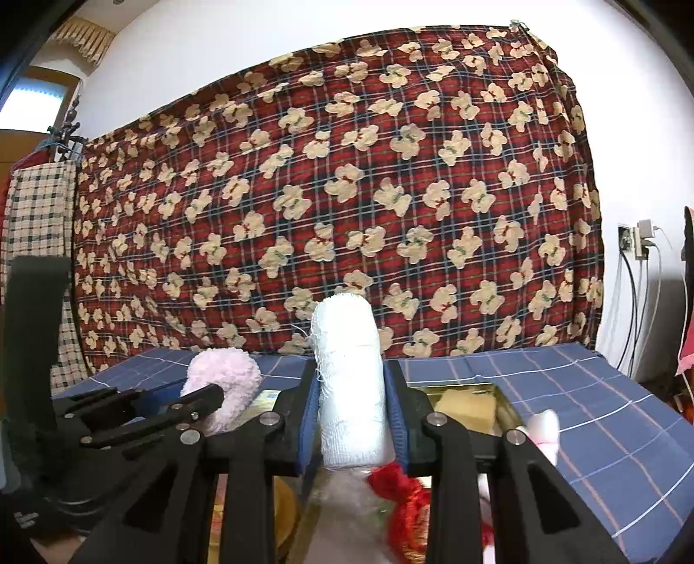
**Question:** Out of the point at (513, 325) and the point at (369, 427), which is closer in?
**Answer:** It's the point at (369, 427).

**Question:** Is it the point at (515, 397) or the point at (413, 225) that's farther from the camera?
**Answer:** The point at (413, 225) sits farther back.

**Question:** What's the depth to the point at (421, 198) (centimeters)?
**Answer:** About 48 centimetres from the camera.

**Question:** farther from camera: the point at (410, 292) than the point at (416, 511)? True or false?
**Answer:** true

